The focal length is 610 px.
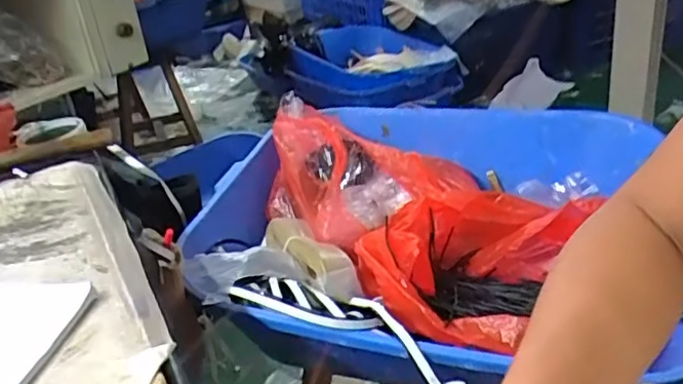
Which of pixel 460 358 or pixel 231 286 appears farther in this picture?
pixel 231 286

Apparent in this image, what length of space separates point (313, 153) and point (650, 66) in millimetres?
863

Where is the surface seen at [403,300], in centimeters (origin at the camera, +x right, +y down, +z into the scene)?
(6.6, 11.5, 65.2)

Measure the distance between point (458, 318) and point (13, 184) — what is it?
0.484 m

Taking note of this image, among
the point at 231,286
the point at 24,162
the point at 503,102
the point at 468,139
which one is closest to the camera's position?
the point at 231,286

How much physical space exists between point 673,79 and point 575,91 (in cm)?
39.7

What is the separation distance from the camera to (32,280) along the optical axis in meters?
0.471

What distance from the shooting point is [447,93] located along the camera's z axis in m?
2.254

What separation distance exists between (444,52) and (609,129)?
4.480ft

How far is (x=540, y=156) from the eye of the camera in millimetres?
954

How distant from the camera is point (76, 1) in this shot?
1.142m

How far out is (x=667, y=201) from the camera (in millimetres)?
337

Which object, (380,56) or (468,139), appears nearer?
(468,139)

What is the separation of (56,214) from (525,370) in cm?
46.5

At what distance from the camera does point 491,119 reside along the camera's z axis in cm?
100.2

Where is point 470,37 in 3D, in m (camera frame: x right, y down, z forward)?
(0.479, -0.574, 2.283)

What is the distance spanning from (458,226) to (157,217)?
15.75 inches

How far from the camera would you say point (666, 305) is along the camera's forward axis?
32.9cm

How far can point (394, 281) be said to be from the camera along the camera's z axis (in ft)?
2.151

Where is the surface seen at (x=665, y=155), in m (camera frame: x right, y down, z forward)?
(0.182, -0.020, 0.344)

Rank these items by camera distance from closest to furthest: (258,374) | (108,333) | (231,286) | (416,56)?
(108,333), (231,286), (258,374), (416,56)

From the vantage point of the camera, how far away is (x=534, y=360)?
10.44 inches
